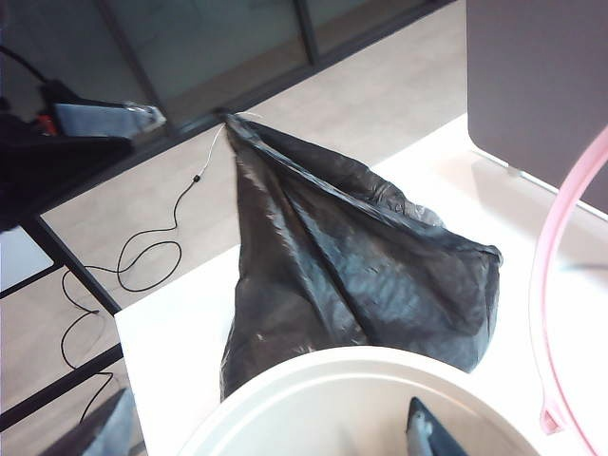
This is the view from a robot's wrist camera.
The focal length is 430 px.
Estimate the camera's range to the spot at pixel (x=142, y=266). 198.9 centimeters
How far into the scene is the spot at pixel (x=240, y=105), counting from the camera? 285.6 centimeters
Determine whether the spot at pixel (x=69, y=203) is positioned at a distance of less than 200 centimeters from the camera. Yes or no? No
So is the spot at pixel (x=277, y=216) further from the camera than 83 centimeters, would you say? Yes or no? No
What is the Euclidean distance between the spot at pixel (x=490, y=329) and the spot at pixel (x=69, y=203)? 269.5 centimeters
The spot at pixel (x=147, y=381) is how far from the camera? 63.1 centimeters
